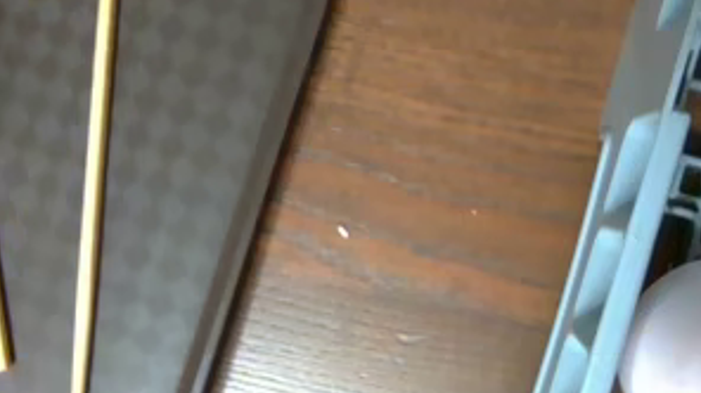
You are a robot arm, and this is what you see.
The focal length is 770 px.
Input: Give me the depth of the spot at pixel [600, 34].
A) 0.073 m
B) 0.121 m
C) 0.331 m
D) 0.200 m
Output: C)
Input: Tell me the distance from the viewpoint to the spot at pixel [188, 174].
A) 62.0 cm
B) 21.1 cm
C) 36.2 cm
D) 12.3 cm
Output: C)
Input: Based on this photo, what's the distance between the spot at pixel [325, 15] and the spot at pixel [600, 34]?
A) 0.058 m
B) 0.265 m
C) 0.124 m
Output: C)
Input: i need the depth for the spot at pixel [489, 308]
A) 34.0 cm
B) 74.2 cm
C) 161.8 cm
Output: A)
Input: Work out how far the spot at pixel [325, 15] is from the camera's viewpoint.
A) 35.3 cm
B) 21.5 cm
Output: A)
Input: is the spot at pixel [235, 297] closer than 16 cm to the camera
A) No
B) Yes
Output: A)
